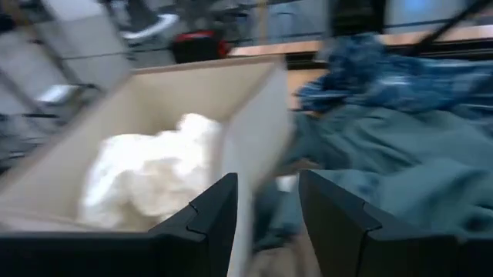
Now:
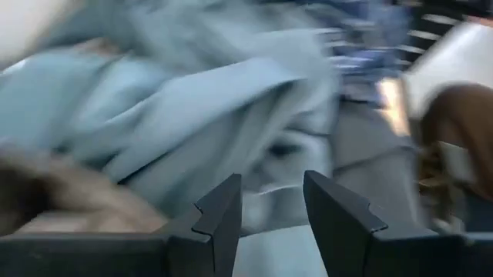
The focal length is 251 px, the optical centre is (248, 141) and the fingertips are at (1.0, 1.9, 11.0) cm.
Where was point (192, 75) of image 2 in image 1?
[393, 173]
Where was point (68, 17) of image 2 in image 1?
[290, 146]
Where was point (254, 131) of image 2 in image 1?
[449, 209]
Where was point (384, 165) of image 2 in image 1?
out of view
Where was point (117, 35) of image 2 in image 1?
[315, 155]
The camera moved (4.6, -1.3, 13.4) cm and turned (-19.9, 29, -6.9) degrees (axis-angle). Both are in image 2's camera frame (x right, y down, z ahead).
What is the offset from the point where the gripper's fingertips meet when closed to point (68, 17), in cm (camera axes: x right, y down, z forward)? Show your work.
In image 1: (290, 146)
Lens distortion: small
Without the rotation = (290, 146) rotated by (19.9, -29, 6.9) degrees = (162, 49)
Disparity in x = 162 - 68 = 94 px
Pixels from centre = 162 - 248 = -86 px
Depth = (focal length × move right - pixels from centre × move ahead) / disparity = (251 × 4.6 - (-86) × 13.4) / 94 = (1154.6 - (-1152.4)) / 94 = 2307 / 94 = 24.5 cm
Right of the camera ≈ -17.8 cm
Down from the camera ≈ -12.3 cm
Offset = (right, down, depth) - fingertips = (-17.8, -12.3, 24.5) - (1.0, 1.9, 11.0) = (-18.8, -14.2, 13.5) cm
Between the fingers? no
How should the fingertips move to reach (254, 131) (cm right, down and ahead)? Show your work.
In image 1: (449, 209)
Lens distortion: small, but the parallax is too slight for a reliable depth
Depth by eye ≈ 18.2 cm
Right of the camera = (x - centre x) × depth / focal length = (254 - 248) × 18.2 / 251 = 0.4 cm
Down from the camera = (y - centre y) × depth / focal length = (131 - 141) × 18.2 / 251 = -0.7 cm
Offset = (right, down, depth) - fingertips = (0.4, -0.7, 18.2) - (1.0, 1.9, 11.0) = (-0.6, -2.6, 7.2) cm
Between the fingers? no
